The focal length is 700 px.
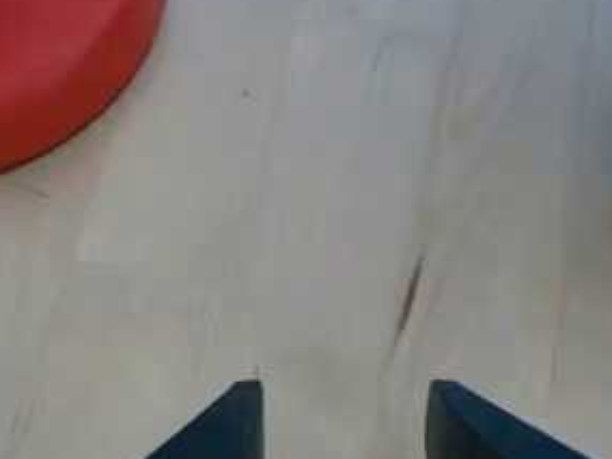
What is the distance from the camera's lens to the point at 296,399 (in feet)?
0.612

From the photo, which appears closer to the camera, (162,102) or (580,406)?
(580,406)

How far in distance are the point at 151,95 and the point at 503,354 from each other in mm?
131

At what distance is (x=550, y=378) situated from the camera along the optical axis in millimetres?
195

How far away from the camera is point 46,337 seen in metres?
0.188

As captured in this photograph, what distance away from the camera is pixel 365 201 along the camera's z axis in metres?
0.212

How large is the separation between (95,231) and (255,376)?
0.063 meters

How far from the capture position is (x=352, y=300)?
199 mm

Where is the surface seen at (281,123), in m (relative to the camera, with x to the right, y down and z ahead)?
(-0.008, -0.032, 0.220)

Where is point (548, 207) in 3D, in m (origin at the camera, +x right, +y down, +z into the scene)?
(0.072, -0.006, 0.216)

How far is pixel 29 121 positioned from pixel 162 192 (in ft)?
0.140

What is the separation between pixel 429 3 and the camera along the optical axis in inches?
9.54

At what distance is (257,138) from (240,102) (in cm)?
1.4

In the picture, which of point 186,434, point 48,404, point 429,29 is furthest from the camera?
point 429,29

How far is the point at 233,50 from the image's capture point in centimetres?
22.9

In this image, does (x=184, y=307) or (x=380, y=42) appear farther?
(x=380, y=42)

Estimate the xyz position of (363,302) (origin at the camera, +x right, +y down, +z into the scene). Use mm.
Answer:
(16, 21, 199)

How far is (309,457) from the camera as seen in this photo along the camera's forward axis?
0.181 meters

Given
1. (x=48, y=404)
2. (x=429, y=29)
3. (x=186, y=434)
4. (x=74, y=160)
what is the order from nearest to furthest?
(x=186, y=434) < (x=48, y=404) < (x=74, y=160) < (x=429, y=29)

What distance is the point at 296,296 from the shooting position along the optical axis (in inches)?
7.80

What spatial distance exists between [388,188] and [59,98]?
100 millimetres

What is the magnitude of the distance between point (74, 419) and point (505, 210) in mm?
138

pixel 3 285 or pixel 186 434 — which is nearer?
pixel 186 434
